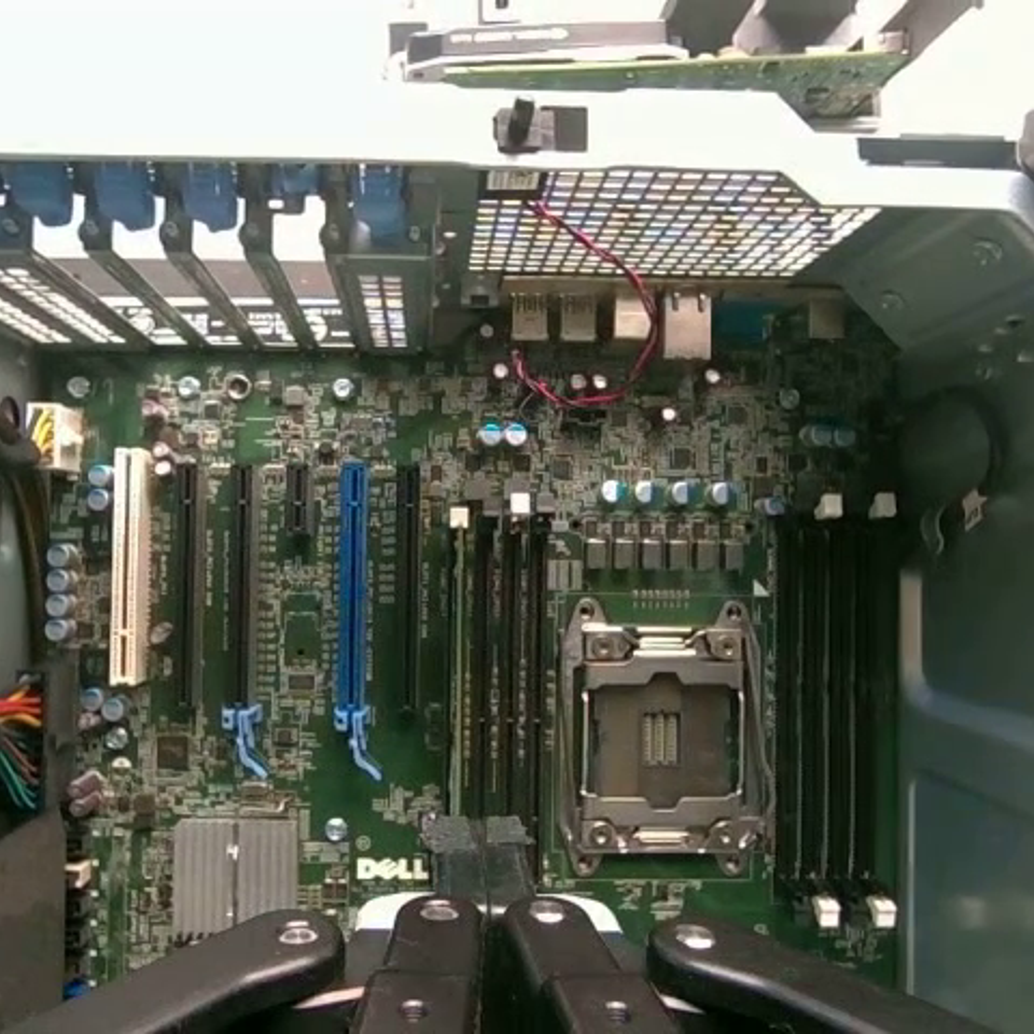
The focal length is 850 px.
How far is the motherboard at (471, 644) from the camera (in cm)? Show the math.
Real size ≈ 31.1 cm
Edge pixels: (76, 644), (892, 644)
Size in pixels = 892 - 76 = 816 px
Distance from the camera = focal length * real size / size in pixels = 850 * 31.1 / 816 = 32.4 cm
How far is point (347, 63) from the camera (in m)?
0.34
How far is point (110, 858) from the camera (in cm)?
31.7
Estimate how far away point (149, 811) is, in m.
0.32
